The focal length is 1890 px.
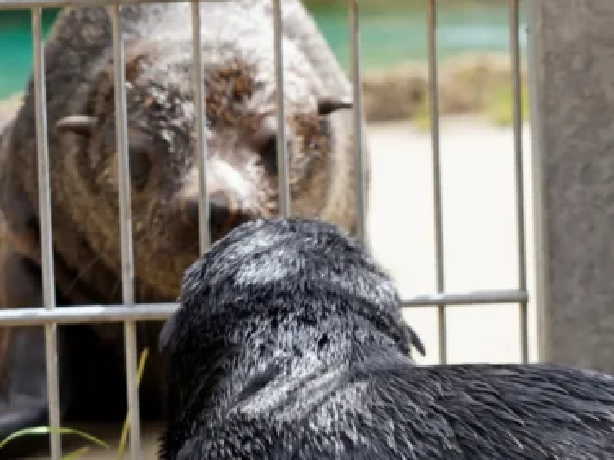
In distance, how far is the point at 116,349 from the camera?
584 cm

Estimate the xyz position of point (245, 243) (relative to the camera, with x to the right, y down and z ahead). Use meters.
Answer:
(-0.11, 0.03, 3.39)

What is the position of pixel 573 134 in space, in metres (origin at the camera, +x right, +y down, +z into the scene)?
(0.56, -0.20, 3.99)

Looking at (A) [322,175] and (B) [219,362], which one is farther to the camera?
(A) [322,175]

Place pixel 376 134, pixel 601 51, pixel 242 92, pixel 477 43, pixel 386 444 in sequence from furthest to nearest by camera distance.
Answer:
1. pixel 477 43
2. pixel 376 134
3. pixel 242 92
4. pixel 601 51
5. pixel 386 444

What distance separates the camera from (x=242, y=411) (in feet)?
10.3

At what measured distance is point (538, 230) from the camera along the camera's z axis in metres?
4.08

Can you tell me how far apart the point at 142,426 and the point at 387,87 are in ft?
27.7

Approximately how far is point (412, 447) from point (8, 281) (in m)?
2.92

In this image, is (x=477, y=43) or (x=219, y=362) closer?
(x=219, y=362)

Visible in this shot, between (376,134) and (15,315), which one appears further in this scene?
(376,134)

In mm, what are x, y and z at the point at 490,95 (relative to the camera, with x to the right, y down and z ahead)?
(1414, -1037, 14592)

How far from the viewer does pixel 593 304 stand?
4008 millimetres

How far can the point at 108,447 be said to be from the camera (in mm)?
5171

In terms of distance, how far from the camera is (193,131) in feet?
17.8

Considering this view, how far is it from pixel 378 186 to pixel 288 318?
7.04m

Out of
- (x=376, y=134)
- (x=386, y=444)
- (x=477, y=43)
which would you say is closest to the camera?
(x=386, y=444)

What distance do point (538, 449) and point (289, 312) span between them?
0.54 m

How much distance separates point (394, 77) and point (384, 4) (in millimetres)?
14763

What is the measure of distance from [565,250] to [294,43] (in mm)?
1953

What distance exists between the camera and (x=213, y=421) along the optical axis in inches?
126

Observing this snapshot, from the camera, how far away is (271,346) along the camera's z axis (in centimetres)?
324

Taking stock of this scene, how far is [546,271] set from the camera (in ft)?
13.2
